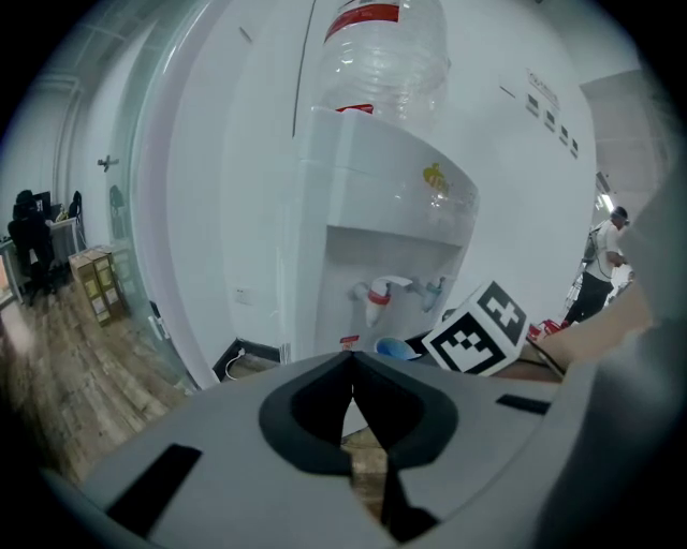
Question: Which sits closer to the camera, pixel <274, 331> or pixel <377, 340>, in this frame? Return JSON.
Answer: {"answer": "pixel <377, 340>"}

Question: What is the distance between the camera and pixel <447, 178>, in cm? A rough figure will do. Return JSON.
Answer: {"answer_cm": 16}

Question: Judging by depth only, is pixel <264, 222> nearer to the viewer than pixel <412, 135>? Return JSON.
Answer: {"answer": false}

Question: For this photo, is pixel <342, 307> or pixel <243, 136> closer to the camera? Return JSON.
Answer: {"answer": "pixel <342, 307>"}

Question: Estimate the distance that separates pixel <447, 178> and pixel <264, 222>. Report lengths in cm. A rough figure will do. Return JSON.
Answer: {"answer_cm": 51}

